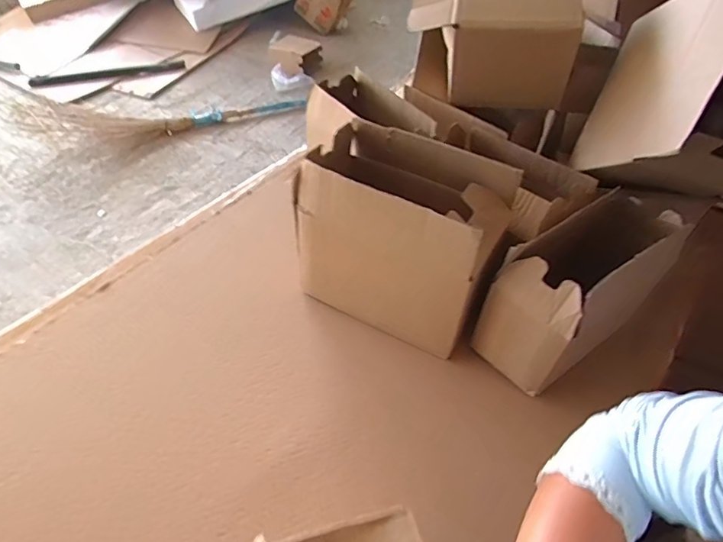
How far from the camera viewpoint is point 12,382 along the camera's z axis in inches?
23.03

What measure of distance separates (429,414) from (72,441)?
1.339ft

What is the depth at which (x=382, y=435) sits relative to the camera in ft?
1.91

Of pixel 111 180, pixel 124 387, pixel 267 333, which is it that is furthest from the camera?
pixel 111 180

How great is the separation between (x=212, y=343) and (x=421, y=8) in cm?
53.0

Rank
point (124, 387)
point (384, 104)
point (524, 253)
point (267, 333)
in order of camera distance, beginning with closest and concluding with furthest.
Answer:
point (524, 253), point (124, 387), point (267, 333), point (384, 104)

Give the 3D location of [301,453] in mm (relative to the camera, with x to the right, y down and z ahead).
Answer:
(-67, 204, 559)

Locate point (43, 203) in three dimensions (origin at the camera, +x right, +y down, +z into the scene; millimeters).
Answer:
(-1259, -267, 1963)

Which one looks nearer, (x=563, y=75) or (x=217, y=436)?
(x=217, y=436)

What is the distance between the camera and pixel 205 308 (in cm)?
69.1

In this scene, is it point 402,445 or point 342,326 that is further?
point 342,326

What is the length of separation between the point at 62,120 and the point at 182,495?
2193 millimetres

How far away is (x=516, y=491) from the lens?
0.54 meters

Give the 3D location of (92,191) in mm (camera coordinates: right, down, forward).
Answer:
(-1091, -324, 2016)

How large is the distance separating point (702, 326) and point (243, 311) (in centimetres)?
95.3

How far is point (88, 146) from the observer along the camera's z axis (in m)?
2.20

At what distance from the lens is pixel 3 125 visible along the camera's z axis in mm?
2277

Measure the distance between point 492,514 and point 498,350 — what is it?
18.6cm

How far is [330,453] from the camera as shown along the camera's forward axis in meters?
0.56

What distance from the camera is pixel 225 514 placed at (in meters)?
0.51

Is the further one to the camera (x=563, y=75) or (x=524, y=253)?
(x=563, y=75)

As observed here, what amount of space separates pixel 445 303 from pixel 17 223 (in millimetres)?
1917

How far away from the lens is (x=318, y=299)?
70.6cm
